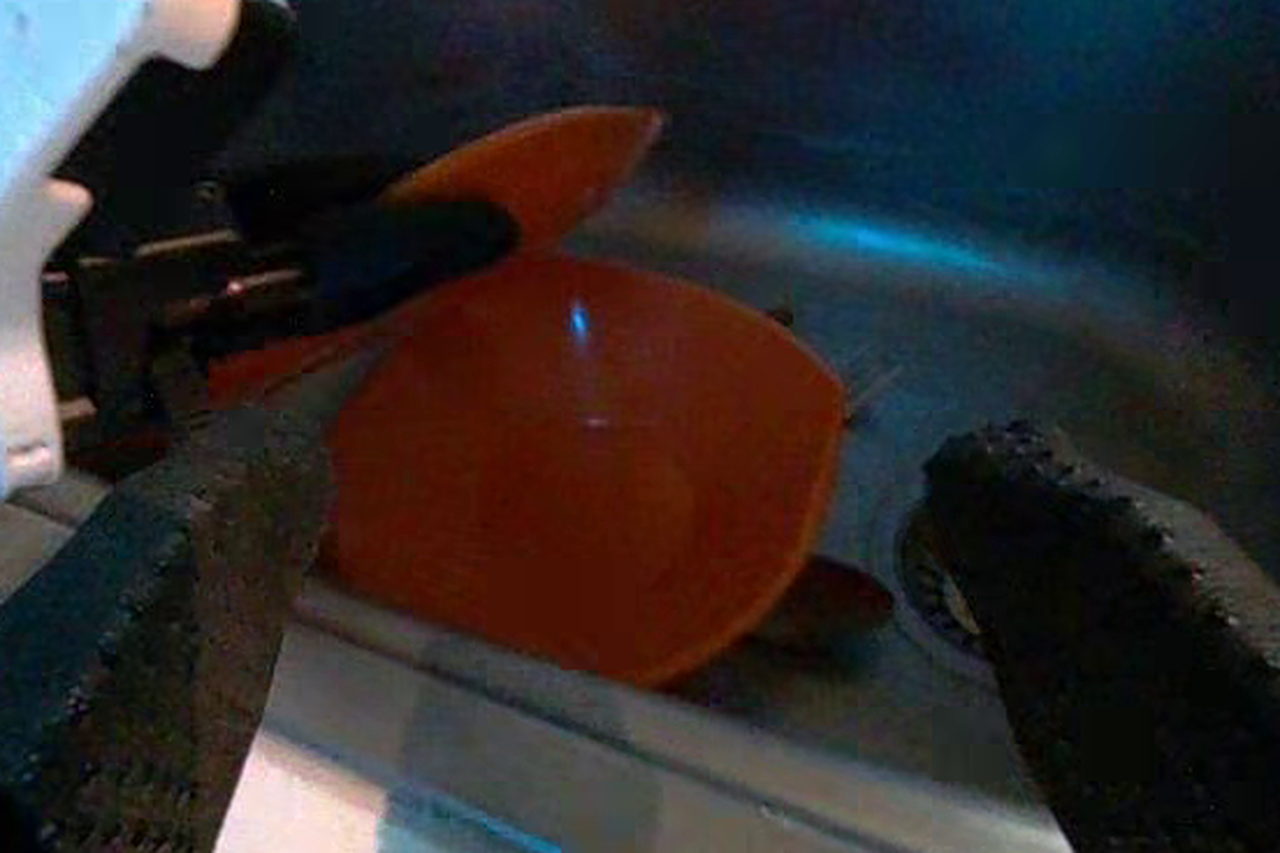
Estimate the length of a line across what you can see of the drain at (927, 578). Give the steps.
Physical size ≈ 5.4 cm
Endpoints: (904, 524), (958, 650)
Apparent size = √((958 - 904)² + (650 - 524)²) = 137 px
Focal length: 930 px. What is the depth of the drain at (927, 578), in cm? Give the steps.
Distance from the camera = focal length · physical size / apparent size = 930 · 5.4 / 137 = 36.7 cm
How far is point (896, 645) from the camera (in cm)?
35.4
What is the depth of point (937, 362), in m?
0.431
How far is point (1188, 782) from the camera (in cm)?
6.6
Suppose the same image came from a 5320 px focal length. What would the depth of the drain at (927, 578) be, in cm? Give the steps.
Distance from the camera = focal length · physical size / apparent size = 5320 · 5.4 / 137 = 209.7 cm
